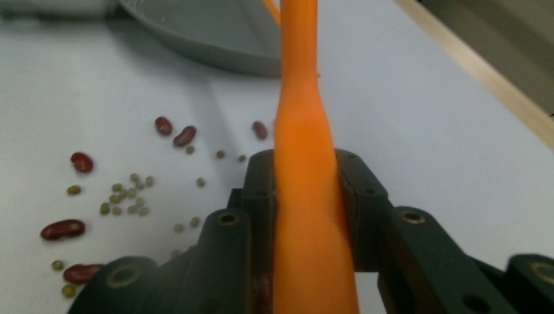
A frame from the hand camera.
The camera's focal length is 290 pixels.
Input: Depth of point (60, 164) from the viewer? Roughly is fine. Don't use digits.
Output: fifteen centimetres
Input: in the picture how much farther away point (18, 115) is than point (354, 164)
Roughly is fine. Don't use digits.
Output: seven centimetres
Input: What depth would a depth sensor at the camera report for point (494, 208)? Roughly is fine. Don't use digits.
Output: twenty centimetres
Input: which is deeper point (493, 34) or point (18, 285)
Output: point (493, 34)
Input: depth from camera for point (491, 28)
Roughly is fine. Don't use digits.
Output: one hundred fourteen centimetres
